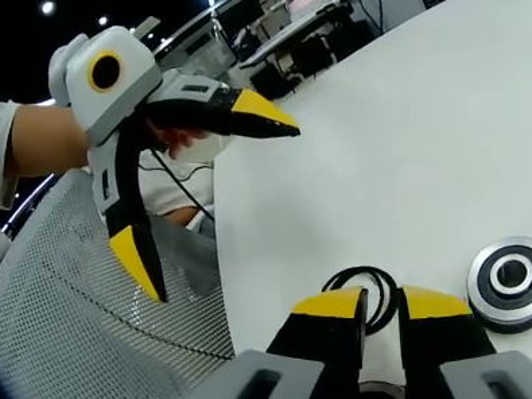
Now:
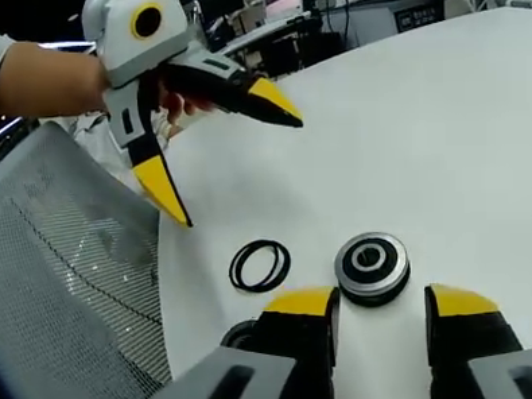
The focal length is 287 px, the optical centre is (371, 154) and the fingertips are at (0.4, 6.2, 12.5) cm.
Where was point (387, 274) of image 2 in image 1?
out of view
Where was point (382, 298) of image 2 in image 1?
[530, 324]
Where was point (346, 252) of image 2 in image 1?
[482, 267]
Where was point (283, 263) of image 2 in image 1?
[389, 293]
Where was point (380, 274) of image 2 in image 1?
[528, 297]
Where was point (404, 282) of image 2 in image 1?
out of view
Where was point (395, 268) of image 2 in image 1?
out of view
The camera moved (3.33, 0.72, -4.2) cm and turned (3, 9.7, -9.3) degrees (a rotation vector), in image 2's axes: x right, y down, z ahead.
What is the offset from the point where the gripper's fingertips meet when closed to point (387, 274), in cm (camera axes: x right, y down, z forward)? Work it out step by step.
In image 1: out of view, so can't triangulate
Estimated depth ≈ 14.2 cm
Right of the camera ≈ 0.8 cm
Down from the camera ≈ 6.3 cm
From the fingertips = (right, down, depth) − fingertips = (0.8, 6.3, 14.2) − (0.4, 6.2, 12.5) = (0.4, 0.1, 1.7) cm
Between the fingers? no
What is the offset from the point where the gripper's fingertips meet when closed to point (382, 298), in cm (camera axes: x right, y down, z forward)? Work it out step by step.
In image 1: (530, 324)
Lens distortion: too large to triangulate
Estimated depth ≈ 14.0 cm
Right of the camera ≈ 0.6 cm
Down from the camera ≈ 7.7 cm
From the fingertips = (right, down, depth) − fingertips = (0.6, 7.7, 14.0) − (0.4, 6.2, 12.5) = (0.2, 1.5, 1.5) cm
Between the fingers? maybe
